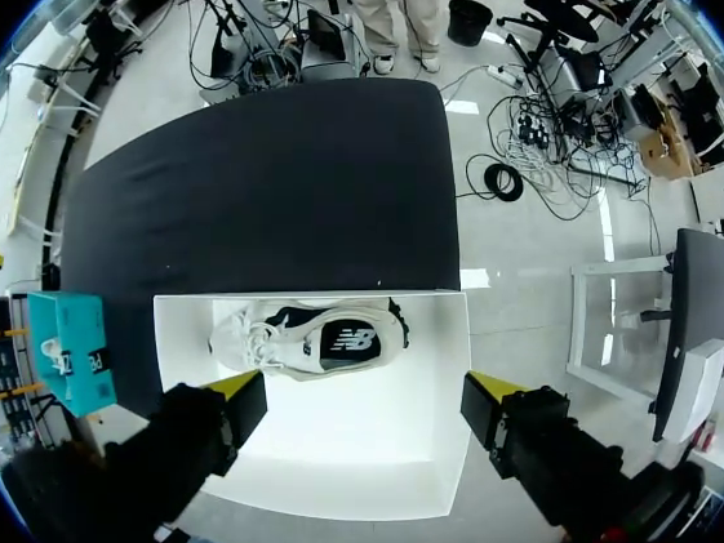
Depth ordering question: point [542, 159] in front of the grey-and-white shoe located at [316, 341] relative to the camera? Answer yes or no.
No.

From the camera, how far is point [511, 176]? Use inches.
Looks like 44.6 inches.

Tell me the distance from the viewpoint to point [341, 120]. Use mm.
414 millimeters, roughly.

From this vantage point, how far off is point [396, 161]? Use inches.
That's 15.9 inches.

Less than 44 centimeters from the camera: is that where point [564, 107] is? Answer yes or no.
No.

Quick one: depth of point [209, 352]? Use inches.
That's 15.3 inches.

